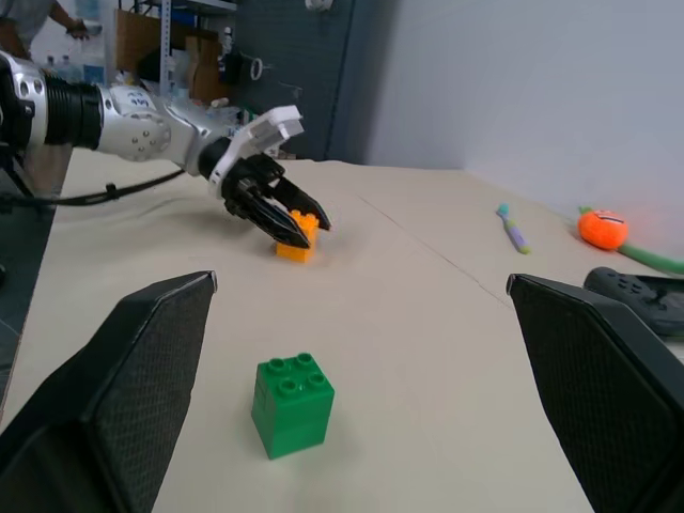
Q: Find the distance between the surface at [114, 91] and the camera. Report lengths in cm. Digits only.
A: 35.3
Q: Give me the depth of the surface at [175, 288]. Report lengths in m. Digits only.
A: 0.080
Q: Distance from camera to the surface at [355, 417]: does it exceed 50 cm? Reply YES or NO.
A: NO
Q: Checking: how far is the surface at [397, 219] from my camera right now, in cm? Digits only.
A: 57.3
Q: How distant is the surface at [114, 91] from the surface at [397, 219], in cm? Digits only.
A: 36.0
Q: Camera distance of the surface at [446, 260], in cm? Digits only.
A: 48.2
